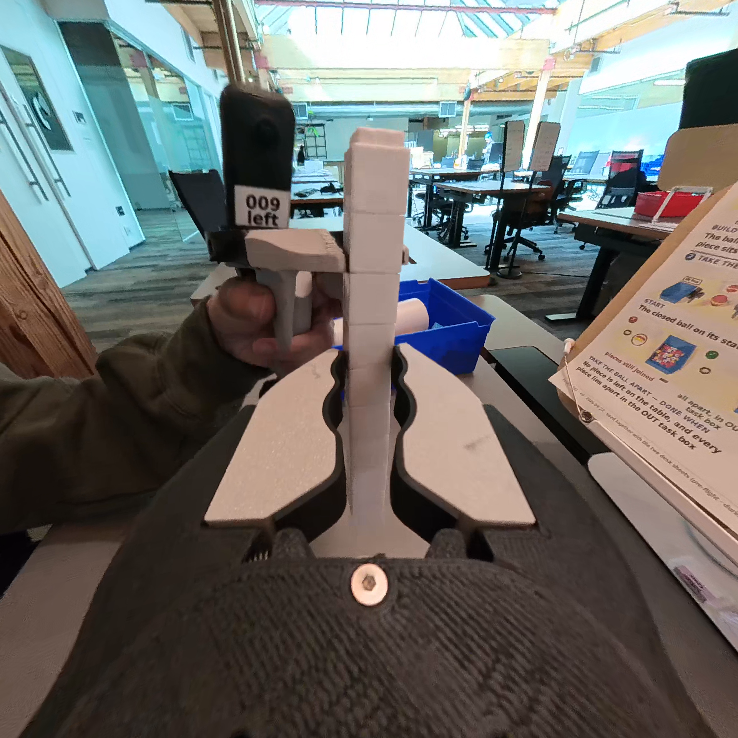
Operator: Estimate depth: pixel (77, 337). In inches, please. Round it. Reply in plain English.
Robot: The camera sees pixel (77, 337) at a depth of 31 in.
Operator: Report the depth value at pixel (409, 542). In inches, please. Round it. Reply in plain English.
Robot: Looking through the camera, pixel (409, 542) is about 12 in away.
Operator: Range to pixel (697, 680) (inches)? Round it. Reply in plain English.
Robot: The camera is separated from pixel (697, 680) by 8 in.
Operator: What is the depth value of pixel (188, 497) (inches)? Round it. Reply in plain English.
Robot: Pixel (188, 497) lies at roughly 3 in from the camera.
